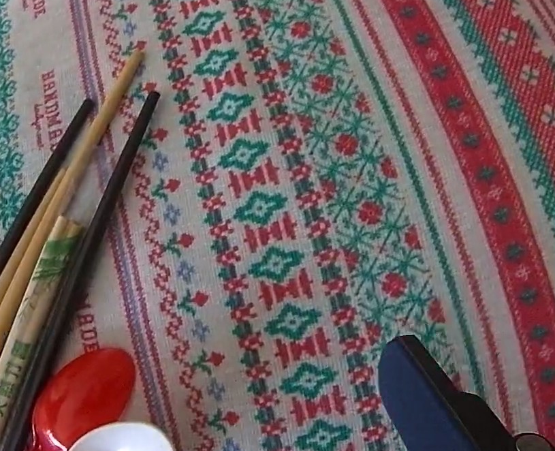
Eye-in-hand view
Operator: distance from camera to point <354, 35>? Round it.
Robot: 16 centimeters
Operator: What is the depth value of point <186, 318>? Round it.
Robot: 15 centimeters
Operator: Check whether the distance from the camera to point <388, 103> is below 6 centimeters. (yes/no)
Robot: No
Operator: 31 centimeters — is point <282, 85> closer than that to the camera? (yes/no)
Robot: Yes
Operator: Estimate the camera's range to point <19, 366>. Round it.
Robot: 15 centimeters
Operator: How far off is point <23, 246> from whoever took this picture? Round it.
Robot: 17 centimeters
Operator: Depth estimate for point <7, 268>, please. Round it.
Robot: 17 centimeters
